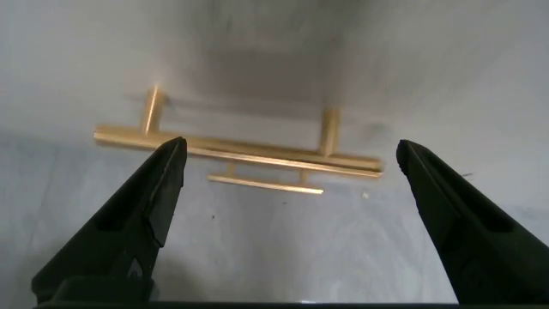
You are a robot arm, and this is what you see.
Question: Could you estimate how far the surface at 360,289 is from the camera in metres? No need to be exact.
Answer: 0.52

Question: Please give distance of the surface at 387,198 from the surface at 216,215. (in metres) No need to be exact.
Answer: 0.35

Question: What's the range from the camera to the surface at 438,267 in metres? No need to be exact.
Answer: 0.54

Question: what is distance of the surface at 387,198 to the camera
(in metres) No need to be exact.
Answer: 0.57

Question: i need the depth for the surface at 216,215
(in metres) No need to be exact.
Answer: 0.56

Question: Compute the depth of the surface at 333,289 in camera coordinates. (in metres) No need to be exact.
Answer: 0.52

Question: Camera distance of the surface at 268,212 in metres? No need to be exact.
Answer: 0.55

